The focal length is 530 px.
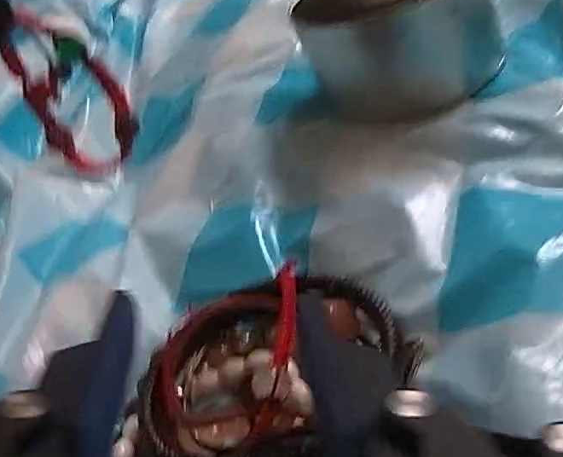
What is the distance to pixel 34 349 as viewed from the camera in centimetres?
19.8

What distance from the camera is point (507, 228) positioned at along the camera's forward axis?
0.155m

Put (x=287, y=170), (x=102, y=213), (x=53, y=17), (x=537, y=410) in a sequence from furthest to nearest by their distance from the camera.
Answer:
(x=53, y=17), (x=102, y=213), (x=287, y=170), (x=537, y=410)

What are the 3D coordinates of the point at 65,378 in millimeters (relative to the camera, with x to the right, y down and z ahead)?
(-41, 30, 93)

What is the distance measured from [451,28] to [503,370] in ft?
0.440

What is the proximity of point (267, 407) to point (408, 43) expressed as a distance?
14.6 centimetres

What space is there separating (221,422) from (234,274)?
70mm

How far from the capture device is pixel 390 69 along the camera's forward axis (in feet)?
0.675

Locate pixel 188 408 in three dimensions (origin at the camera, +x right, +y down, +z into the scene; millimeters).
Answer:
(-28, 57, 157)

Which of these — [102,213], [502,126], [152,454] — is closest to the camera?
[152,454]

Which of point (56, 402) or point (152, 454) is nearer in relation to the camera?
point (56, 402)

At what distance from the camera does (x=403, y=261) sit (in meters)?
0.169

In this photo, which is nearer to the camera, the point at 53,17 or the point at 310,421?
the point at 310,421

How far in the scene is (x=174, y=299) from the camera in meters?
0.212

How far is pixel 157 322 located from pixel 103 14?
45.4cm

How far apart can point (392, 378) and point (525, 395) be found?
1.89 inches

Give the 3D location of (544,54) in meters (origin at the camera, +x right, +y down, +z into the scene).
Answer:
(0.119, -0.073, 0.202)

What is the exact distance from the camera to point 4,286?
0.782ft

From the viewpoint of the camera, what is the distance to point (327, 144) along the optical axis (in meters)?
0.232

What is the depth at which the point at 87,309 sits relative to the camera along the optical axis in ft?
0.693

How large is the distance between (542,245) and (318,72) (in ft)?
0.445

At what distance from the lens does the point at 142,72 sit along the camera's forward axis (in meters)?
0.378
